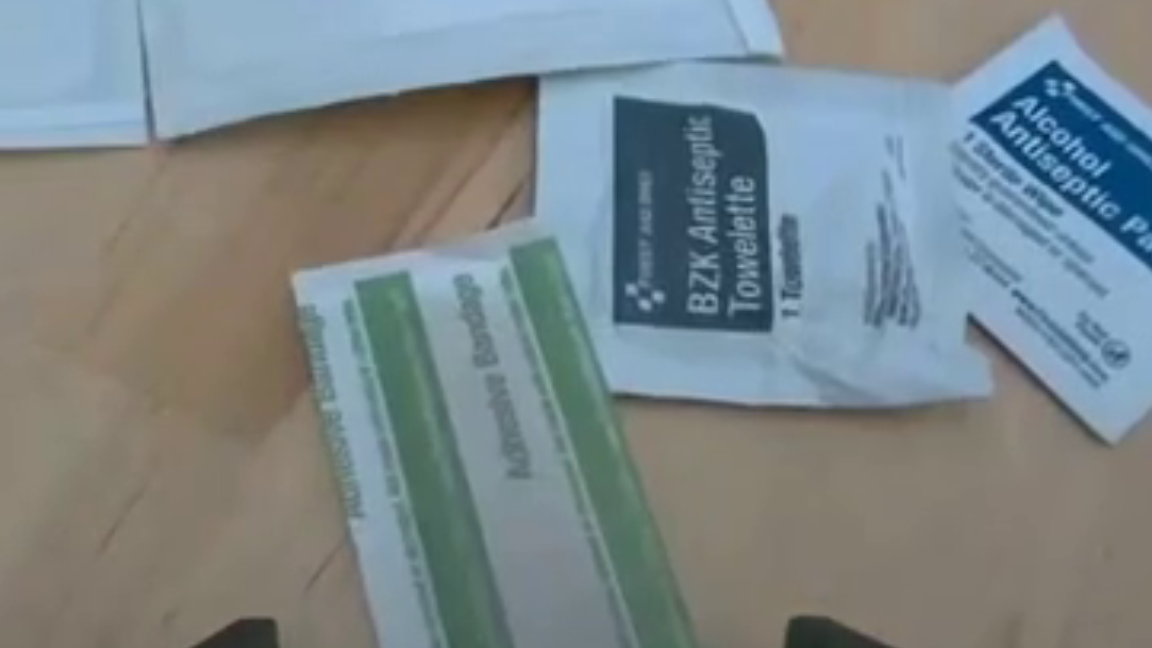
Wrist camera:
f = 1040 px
### Teleop here, how wide is the white packet seen at (745, 189) so I can set the jaws in cm?
I'd say 5.3 centimeters.

